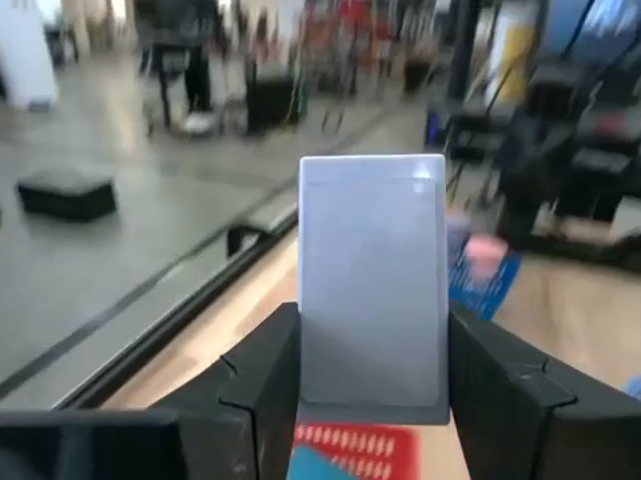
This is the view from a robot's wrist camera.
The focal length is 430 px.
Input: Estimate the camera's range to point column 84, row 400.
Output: 395 mm
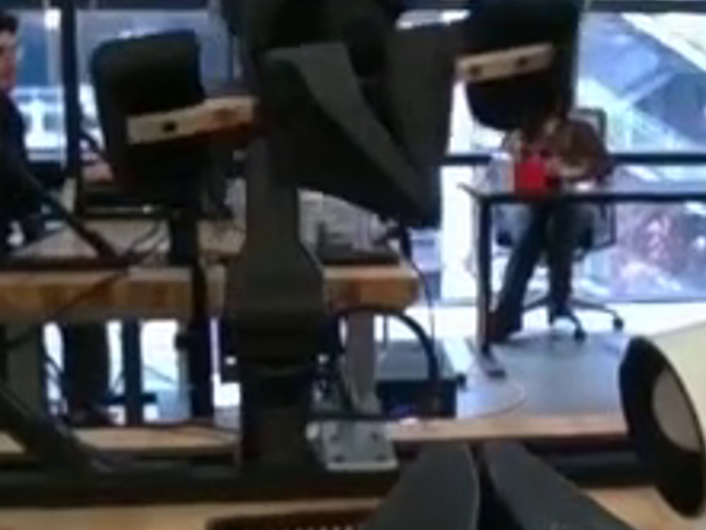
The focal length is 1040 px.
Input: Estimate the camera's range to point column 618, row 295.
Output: 4433 mm
